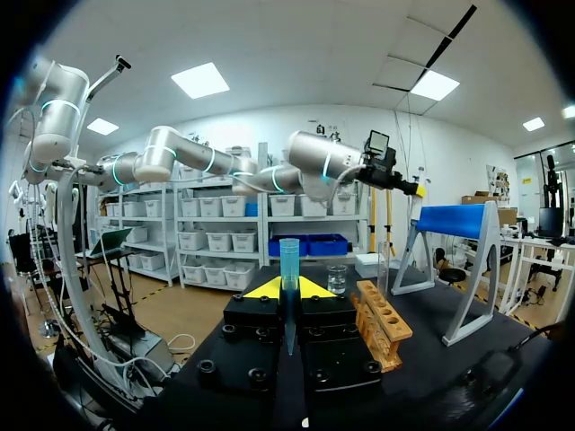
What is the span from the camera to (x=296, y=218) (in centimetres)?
199.4

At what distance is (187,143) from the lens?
1.870 ft

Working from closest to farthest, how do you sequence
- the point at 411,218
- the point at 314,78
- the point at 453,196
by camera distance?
1. the point at 411,218
2. the point at 314,78
3. the point at 453,196

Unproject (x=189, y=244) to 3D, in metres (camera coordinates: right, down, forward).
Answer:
(-1.270, 0.425, 2.086)

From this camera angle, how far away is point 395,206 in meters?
2.436

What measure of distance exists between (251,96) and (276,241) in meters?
1.991

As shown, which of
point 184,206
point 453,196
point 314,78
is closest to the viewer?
point 314,78

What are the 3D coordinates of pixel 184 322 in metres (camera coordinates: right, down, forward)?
(-0.997, 1.050, 1.333)

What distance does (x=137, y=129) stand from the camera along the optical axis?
2.519m

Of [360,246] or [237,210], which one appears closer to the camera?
[237,210]

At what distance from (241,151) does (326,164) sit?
190.3 cm

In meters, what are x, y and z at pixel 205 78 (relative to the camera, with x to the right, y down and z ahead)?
(-1.027, -1.573, 1.683)

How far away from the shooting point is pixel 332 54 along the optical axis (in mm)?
1443

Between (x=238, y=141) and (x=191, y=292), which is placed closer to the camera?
(x=191, y=292)

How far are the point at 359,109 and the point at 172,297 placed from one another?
3.682 m

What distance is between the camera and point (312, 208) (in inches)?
76.67

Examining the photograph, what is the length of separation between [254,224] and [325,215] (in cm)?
103.4

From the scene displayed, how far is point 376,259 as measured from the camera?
0.671 metres

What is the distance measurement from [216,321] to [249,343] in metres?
1.853

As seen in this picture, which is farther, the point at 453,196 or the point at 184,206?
the point at 453,196

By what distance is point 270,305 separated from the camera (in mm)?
83

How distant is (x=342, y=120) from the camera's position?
251.1cm

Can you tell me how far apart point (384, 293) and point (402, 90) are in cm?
274.3
